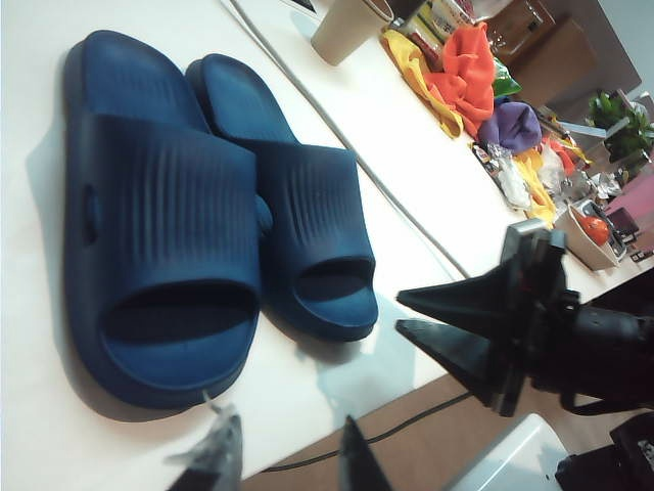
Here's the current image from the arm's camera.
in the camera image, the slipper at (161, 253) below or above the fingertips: Above.
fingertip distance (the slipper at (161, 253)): 17 centimeters.
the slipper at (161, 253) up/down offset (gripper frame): 4 centimeters down.
